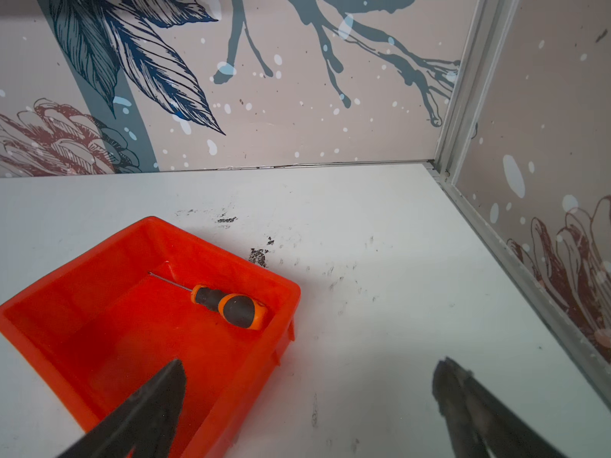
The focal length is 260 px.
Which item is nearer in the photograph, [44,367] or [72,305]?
[44,367]

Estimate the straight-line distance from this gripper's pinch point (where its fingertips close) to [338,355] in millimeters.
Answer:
140

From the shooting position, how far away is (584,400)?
0.191m

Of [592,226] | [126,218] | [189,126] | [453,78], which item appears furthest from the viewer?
[189,126]

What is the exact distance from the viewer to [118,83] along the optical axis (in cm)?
43.7

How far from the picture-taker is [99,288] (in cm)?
24.8

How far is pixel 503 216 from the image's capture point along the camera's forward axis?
377 mm

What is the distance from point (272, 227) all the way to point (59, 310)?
0.218m

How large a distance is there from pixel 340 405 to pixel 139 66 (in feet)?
1.741

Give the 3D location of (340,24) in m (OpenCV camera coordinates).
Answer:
(0.055, -0.295, 0.388)

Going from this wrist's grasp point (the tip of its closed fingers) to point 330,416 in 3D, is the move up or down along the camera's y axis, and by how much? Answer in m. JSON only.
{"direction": "down", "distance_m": 0.080}

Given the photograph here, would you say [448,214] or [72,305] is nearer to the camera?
[72,305]

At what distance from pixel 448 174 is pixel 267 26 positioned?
403 millimetres

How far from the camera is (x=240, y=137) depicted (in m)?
0.489

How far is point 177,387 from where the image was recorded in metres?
0.091

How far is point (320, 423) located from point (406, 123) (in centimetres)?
46.1

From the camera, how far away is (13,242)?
346 mm

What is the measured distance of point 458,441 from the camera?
8.1 centimetres

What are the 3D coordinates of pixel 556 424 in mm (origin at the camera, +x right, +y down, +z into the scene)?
(180, 131, 181)

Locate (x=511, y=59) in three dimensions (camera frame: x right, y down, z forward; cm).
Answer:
(28.7, -22.1, 34.6)

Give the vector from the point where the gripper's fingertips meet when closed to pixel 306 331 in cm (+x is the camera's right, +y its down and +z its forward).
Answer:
(0.0, 4.0, 14.3)

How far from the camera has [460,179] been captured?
0.480 m

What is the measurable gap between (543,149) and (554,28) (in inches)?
4.93

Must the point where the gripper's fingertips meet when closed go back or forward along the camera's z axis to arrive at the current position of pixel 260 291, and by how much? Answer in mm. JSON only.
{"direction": "forward", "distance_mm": 133}

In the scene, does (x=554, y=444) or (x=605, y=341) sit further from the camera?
(x=605, y=341)

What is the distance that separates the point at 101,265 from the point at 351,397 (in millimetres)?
247

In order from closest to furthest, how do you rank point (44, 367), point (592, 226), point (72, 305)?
point (44, 367), point (72, 305), point (592, 226)
